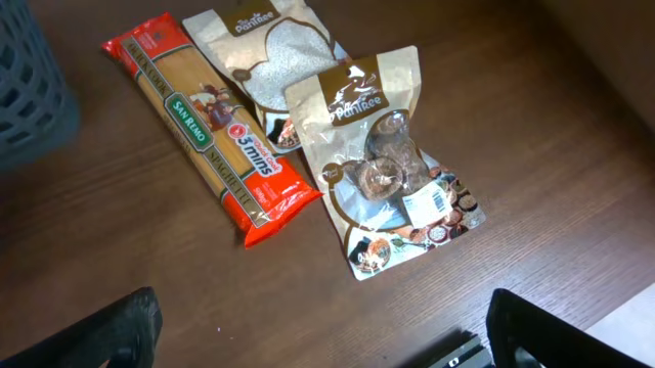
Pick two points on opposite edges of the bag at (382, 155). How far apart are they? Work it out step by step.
Actual size ≈ 22.5 cm
Edges: (345, 65), (422, 253)
Size in the image = √((422 − 345)² + (253 − 65)²) = 203 px
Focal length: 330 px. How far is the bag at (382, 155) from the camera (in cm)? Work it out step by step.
Depth = focal length × actual size ÷ size in the image = 330 × 22.5 ÷ 203 = 36.6 cm
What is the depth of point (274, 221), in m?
0.346
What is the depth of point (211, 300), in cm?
34.5
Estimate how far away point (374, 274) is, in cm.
35.8
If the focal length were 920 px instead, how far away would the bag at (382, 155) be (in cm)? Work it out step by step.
Depth = focal length × actual size ÷ size in the image = 920 × 22.5 ÷ 203 = 102.0 cm
